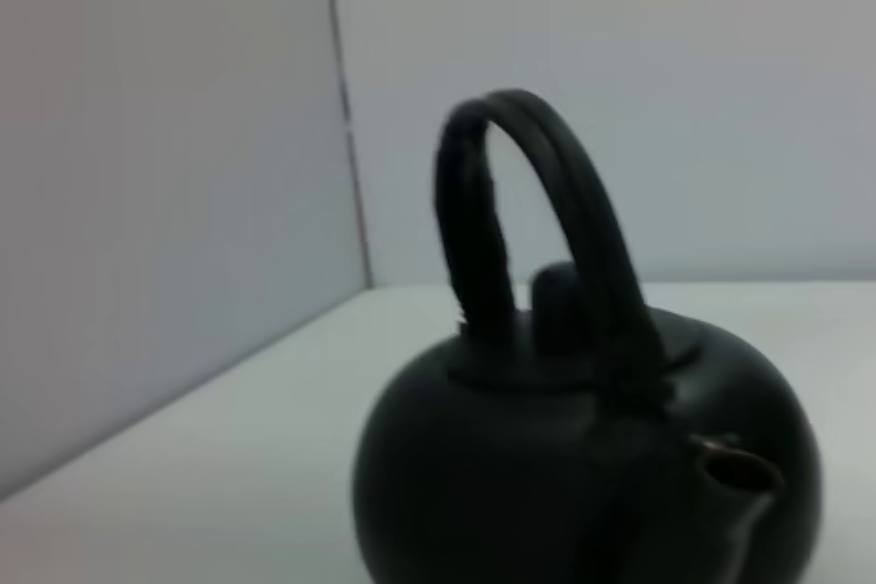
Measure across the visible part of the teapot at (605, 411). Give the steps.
Real span ~ 11.6 cm
Edge pixels: (414, 361), (819, 468)
Span in the image = sqrt((819 - 414)**2 + (468 - 361)**2) = 419 px
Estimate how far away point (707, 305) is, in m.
0.671
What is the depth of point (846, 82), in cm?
64.7
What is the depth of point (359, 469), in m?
0.330
